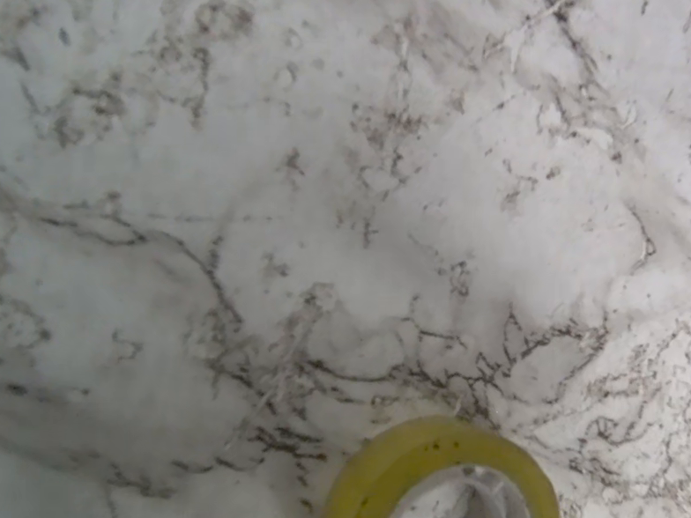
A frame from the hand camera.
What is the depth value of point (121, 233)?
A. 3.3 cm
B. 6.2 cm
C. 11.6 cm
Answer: C
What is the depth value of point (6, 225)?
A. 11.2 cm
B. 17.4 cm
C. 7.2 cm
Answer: A
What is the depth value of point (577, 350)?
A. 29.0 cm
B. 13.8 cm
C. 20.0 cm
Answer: B
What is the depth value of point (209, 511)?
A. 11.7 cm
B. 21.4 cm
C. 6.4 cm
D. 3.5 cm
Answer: A
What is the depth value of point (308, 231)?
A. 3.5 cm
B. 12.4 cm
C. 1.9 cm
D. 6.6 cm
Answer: B
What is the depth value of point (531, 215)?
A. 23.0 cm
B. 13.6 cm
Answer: B
